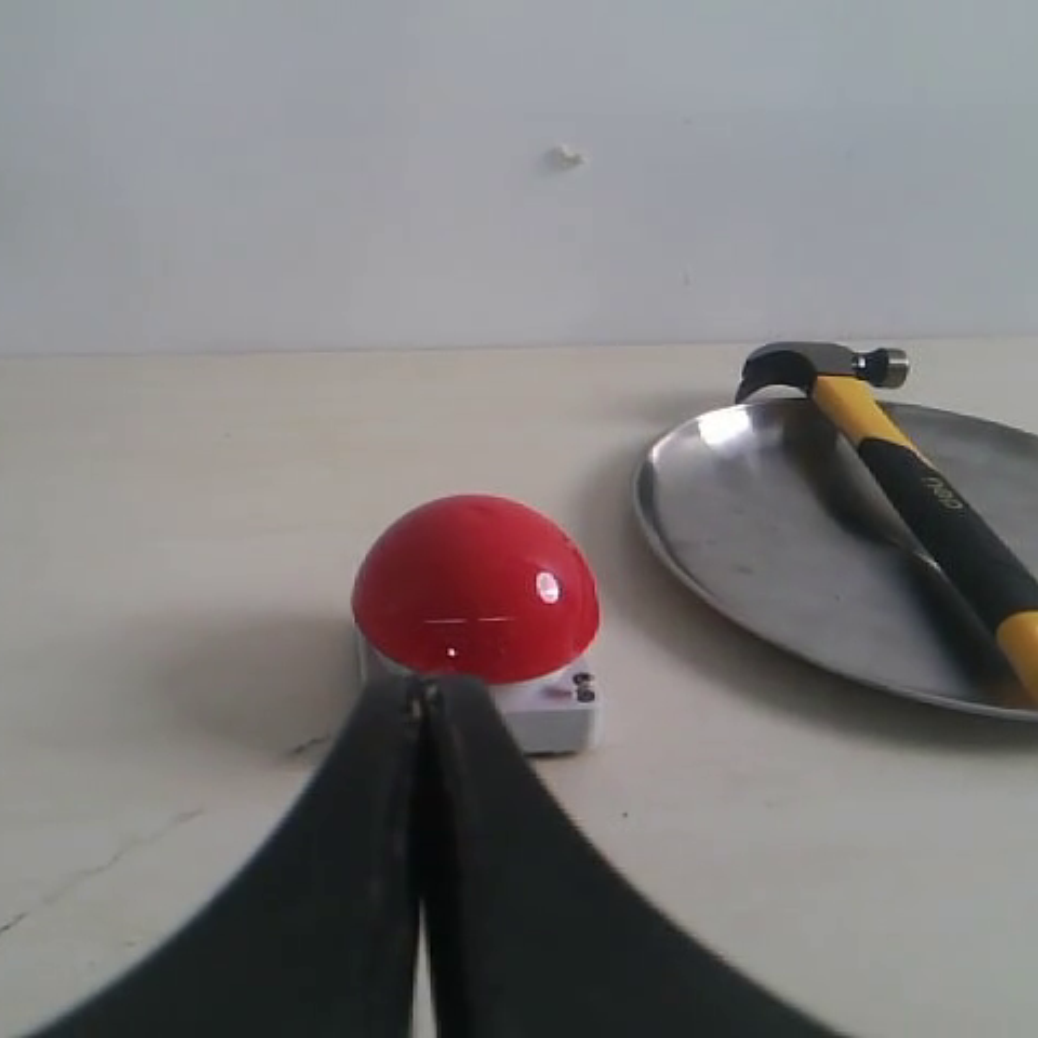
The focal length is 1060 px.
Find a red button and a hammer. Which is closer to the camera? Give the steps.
Red button: at (476, 587), depth: about 34.5 cm
Hammer: at (930, 507), depth: about 46.1 cm
Comparison: 34.5 < 46.1
Answer: red button
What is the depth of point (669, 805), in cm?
36.0
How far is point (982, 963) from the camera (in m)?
0.31
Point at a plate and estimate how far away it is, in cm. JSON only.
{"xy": [764, 543], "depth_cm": 49.4}
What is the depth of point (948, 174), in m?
0.66
